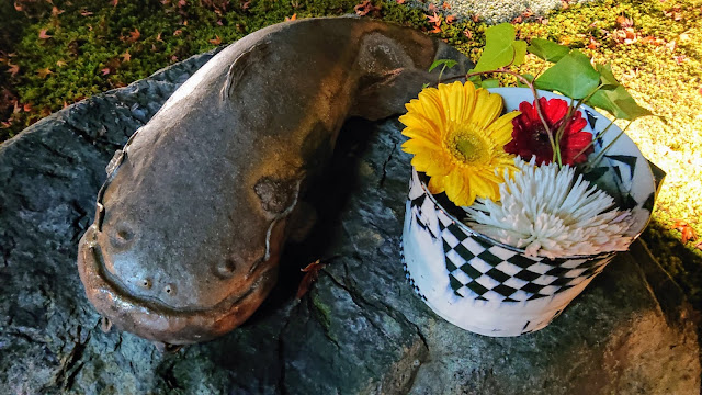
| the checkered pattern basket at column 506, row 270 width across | 18 cm |
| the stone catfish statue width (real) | 15 cm |
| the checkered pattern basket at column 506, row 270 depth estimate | 48 cm |
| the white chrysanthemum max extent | 12 cm |
